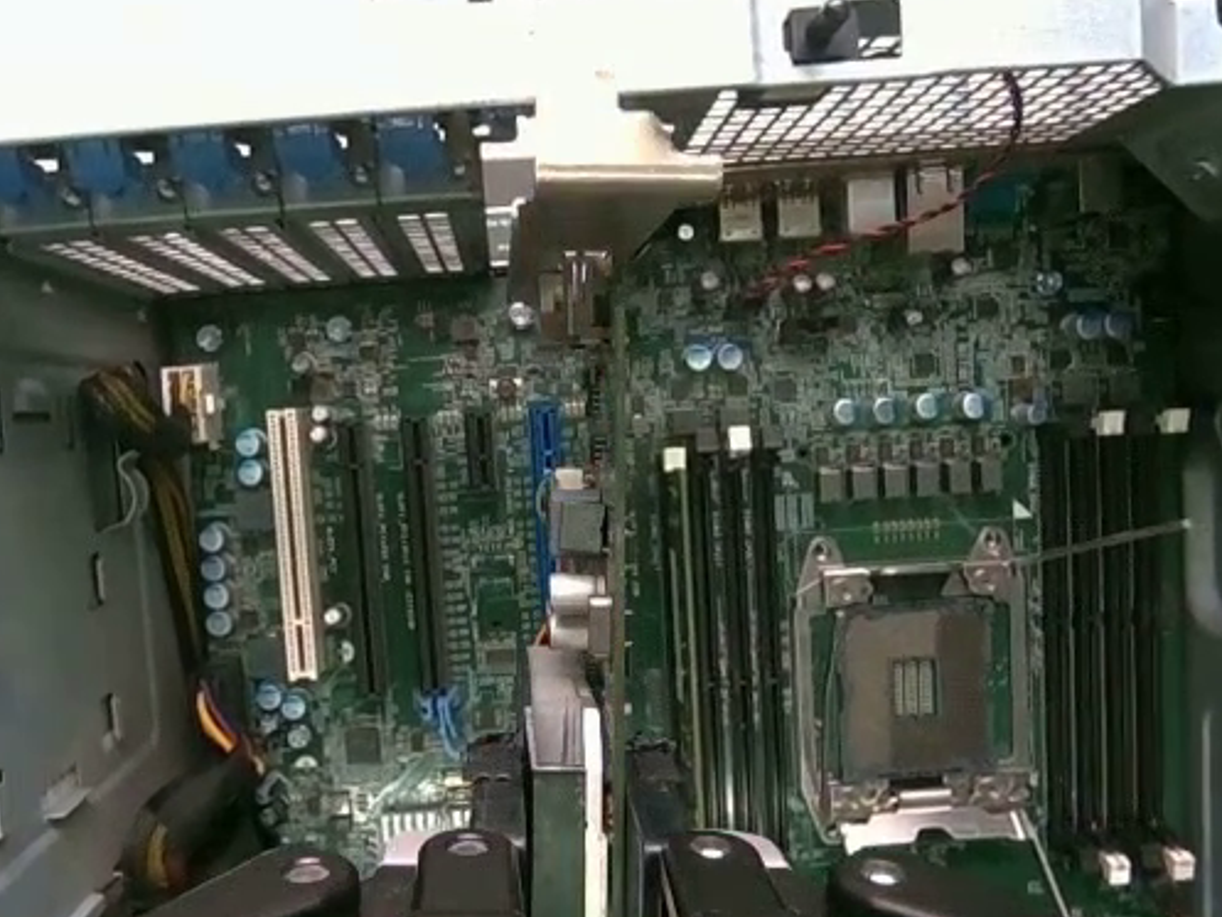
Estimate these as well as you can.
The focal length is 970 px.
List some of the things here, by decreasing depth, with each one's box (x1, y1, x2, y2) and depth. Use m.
metal cpu socket: [836, 602, 996, 782], 0.317 m
black cable bundle: [79, 364, 266, 772], 0.244 m

